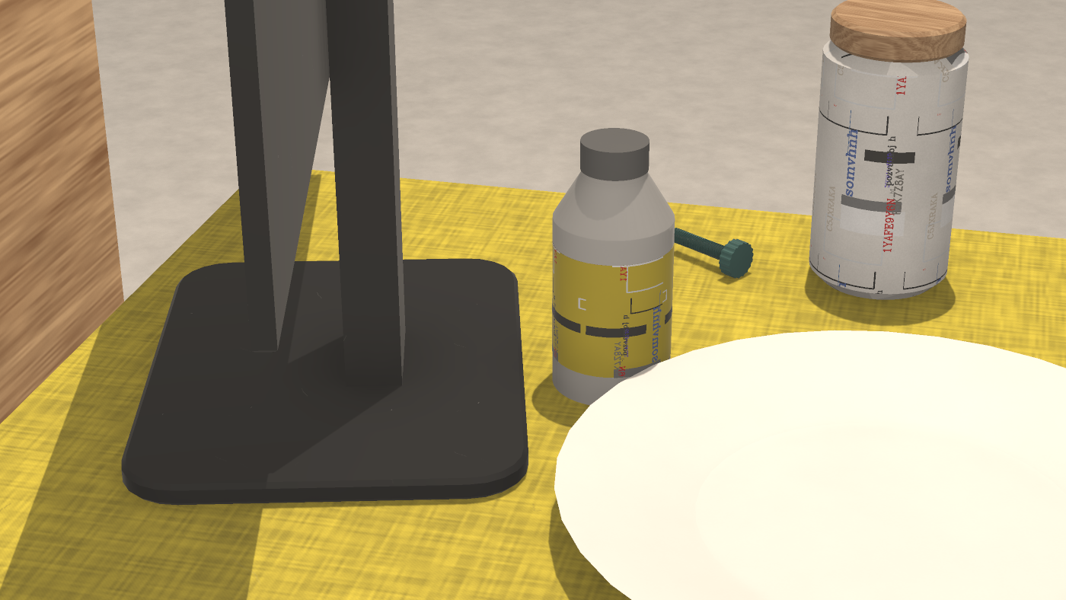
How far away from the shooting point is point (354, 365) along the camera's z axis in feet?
2.75

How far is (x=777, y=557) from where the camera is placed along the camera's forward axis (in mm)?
729

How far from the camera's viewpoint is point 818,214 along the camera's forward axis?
944 mm

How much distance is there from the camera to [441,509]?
769 mm

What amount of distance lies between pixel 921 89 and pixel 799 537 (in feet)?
0.84

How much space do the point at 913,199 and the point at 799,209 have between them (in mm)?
2224

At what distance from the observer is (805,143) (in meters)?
3.39

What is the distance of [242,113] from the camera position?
53.9 centimetres

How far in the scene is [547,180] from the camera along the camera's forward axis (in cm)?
324.2

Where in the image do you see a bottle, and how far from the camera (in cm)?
(611,269), 81.5 cm

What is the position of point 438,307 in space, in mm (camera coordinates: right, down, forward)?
(-46, 4, 914)

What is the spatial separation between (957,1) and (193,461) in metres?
3.63

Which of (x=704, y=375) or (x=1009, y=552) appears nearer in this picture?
(x=1009, y=552)

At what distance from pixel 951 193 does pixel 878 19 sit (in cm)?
9.6

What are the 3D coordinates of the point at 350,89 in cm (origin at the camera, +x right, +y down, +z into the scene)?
(-7.5, -8.7, 78.2)

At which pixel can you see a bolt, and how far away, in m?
(727, 254), 0.958 m

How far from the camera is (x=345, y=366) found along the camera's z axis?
83.8 cm

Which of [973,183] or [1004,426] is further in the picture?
[973,183]

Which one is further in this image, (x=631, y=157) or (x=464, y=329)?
(x=464, y=329)
